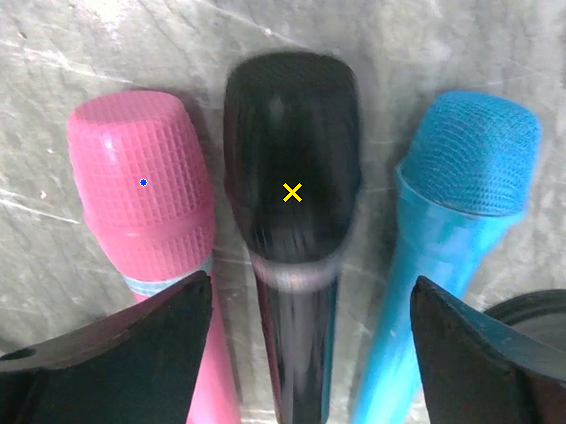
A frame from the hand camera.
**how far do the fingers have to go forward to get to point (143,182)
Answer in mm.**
13 millimeters

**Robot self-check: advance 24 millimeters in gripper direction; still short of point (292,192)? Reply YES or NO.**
NO

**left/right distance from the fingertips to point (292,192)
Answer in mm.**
5 millimeters to the left

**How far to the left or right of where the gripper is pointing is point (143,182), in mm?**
53 millimeters to the left

